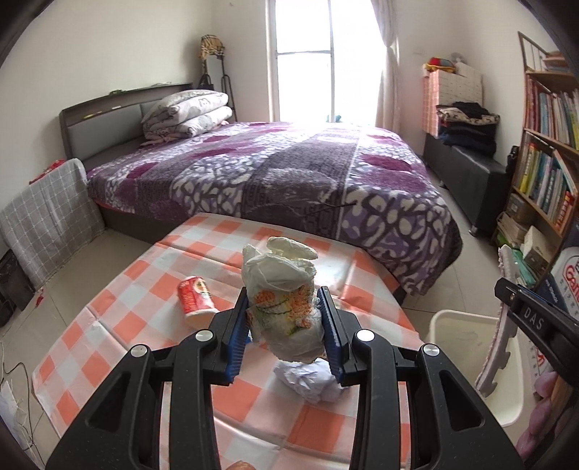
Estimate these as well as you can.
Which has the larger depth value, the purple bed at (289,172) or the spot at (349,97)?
the spot at (349,97)

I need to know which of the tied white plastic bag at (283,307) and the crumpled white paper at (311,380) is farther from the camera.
the crumpled white paper

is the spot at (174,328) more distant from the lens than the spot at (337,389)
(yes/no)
yes

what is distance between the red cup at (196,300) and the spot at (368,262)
0.337 meters

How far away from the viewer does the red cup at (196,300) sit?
0.309 meters

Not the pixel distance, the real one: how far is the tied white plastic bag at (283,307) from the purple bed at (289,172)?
0.543 meters

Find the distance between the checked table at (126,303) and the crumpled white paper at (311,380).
0.366 meters

